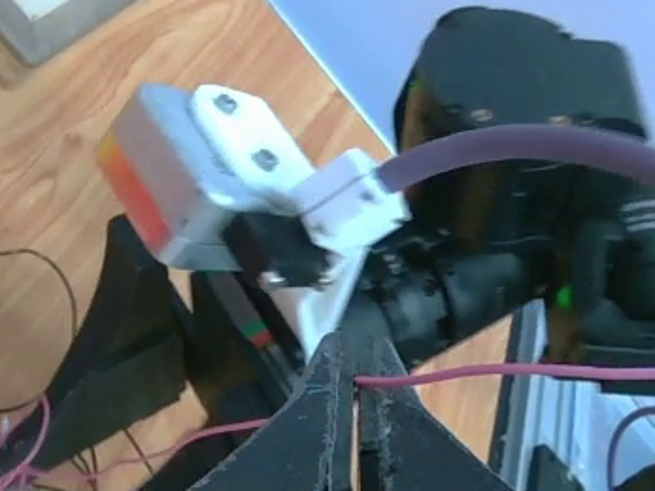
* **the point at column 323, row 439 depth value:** 9.5 cm
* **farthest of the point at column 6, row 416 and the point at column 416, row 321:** The point at column 6, row 416
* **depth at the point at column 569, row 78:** 23.1 cm
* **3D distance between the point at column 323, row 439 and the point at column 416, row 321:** 17.4 cm
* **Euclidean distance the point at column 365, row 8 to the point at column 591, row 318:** 51.0 cm
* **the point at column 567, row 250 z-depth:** 26.8 cm
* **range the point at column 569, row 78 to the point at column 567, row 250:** 6.3 cm
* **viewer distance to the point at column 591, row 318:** 26.6 cm
